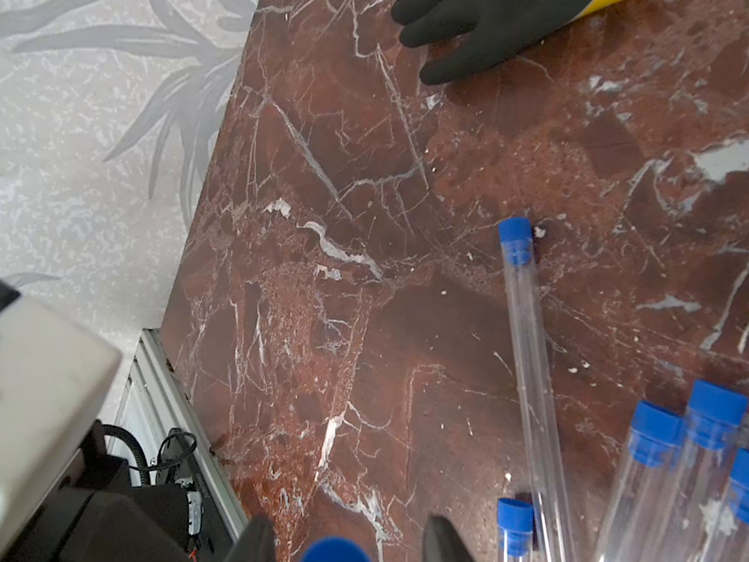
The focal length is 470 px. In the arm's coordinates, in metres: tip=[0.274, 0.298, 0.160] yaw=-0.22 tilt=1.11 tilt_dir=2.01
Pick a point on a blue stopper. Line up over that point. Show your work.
Blue stopper: at (715, 412)
Spot straight below the gripper: (346, 534)
Gap right in the picture ≈ 0.031 m
Gap up in the picture ≈ 0.025 m
Picture right, in the arm's axes = (cos(yaw), sin(yaw)) = (cos(-0.22), sin(-0.22)) = (0.976, -0.218)
Picture up, in the arm's axes = (-sin(yaw), cos(yaw)) = (0.218, 0.976)
Move = gap right × picture right + gap up × picture up = 0.031 × (0.976, -0.218) + 0.025 × (0.218, 0.976) = (0.036, 0.018) m
Goal = tip + move = (0.274, 0.298) + (0.036, 0.018) = (0.310, 0.316) m
Length of the move = √(0.036² + 0.018²) = 0.040 m
Lined up before moving (within 0.02 m)? 0.040 ≥ 0.02, so no
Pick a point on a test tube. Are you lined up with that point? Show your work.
Test tube: at (515, 230)
Spot straight below the gripper: (346, 534)
Gap right in the picture ≈ -0.035 m (measured in the arm's xy plane; from this camera angle, the point appears right of the landing spot)
Gap up in the picture ≈ 0.110 m
Picture right, in the arm's axes = (cos(yaw), sin(yaw)) = (cos(-0.22), sin(-0.22)) = (0.976, -0.218)
Picture up, in the arm's axes = (-sin(yaw), cos(yaw)) = (0.218, 0.976)
Move = gap right × picture right + gap up × picture up = -0.035 × (0.976, -0.218) + 0.110 × (0.218, 0.976) = (-0.010, 0.115) m
Goal = tip + move = (0.274, 0.298) + (-0.010, 0.115) = (0.264, 0.413) m
Length of the move = √((-0.010)² + 0.115²) = 0.115 m
Lined up (within 0.02 m)? 0.115 ≥ 0.02, so no
